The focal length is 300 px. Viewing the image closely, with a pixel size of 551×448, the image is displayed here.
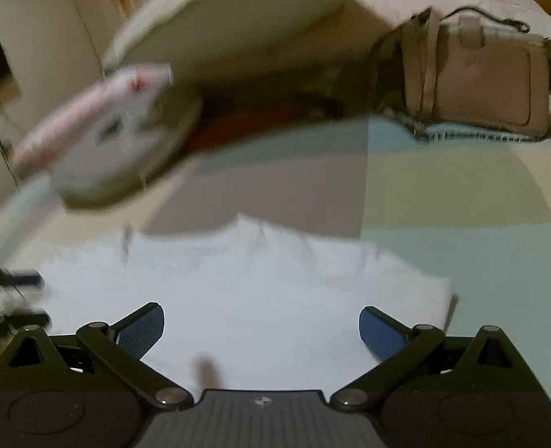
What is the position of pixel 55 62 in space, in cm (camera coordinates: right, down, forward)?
(-163.2, -125.1, 161.5)

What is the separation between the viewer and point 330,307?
0.559 ft

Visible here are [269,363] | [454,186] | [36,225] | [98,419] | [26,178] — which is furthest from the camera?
[26,178]

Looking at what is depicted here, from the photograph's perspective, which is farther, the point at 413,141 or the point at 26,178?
the point at 26,178

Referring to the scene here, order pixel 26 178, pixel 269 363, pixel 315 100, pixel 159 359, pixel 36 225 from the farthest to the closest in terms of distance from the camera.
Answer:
pixel 26 178
pixel 36 225
pixel 315 100
pixel 159 359
pixel 269 363

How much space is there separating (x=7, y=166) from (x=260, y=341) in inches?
82.71

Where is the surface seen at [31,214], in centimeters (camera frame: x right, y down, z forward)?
(-61.0, -3.0, 58.6)

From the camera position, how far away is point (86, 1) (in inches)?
68.47

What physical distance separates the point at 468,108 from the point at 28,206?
1.011 metres

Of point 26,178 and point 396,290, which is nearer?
point 396,290

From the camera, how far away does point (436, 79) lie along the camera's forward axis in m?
0.315

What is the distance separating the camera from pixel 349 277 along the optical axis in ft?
0.607

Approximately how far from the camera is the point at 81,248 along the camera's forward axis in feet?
1.096

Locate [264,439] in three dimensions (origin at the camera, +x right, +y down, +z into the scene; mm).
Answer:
(-2, 38, 44)

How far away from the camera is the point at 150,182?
442 millimetres

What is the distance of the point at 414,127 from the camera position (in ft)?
1.105

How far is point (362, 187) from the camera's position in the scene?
0.273m

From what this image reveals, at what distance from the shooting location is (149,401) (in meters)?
0.052

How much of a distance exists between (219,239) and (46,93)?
2281mm

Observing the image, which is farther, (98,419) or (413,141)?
(413,141)

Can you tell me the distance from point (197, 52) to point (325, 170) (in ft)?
0.980

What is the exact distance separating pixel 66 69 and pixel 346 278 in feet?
8.393

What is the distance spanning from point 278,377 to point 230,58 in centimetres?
50.0
